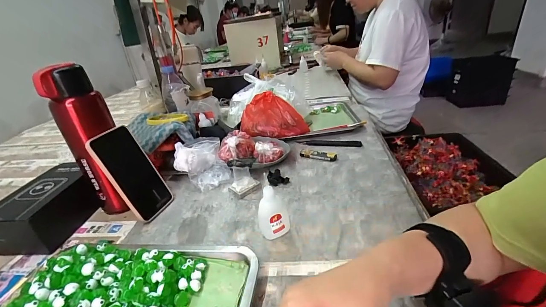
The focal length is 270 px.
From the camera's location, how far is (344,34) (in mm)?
1845

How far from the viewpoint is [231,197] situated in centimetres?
49.6

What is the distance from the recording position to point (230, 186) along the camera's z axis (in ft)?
1.691

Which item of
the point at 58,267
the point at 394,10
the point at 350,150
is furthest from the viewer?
the point at 394,10

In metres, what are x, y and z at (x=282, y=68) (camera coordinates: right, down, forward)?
(0.051, -0.448, 1.431)

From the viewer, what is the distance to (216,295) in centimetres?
32.4

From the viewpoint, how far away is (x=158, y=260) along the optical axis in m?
0.348

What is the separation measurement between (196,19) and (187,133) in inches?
82.26

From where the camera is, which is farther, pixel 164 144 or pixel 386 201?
pixel 164 144

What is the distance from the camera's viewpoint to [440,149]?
88.1 cm

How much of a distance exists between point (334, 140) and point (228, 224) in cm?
32.8

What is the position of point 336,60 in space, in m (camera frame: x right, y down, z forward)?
(0.260, -0.380, 1.110)

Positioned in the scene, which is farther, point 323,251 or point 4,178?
point 4,178

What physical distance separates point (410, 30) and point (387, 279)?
0.979m

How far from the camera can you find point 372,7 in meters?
1.077

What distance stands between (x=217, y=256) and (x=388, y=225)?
0.243 metres

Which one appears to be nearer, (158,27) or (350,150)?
(350,150)

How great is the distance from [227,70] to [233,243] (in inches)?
39.00

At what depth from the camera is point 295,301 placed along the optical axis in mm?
180

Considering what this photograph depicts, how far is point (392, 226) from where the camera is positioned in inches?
15.09

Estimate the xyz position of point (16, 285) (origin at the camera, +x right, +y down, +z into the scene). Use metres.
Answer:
(-0.361, 0.186, 0.381)

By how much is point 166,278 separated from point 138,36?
718 millimetres

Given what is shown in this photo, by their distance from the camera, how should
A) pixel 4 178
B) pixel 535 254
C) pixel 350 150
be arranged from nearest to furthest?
pixel 535 254
pixel 350 150
pixel 4 178
